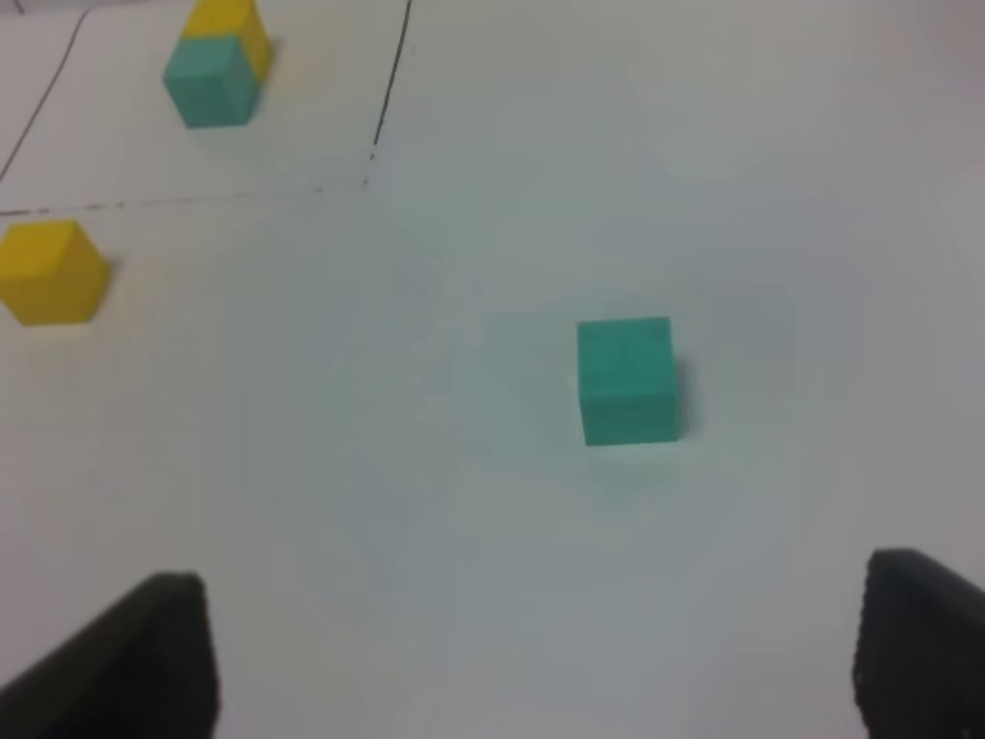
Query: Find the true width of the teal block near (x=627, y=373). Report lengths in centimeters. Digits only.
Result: 4.0
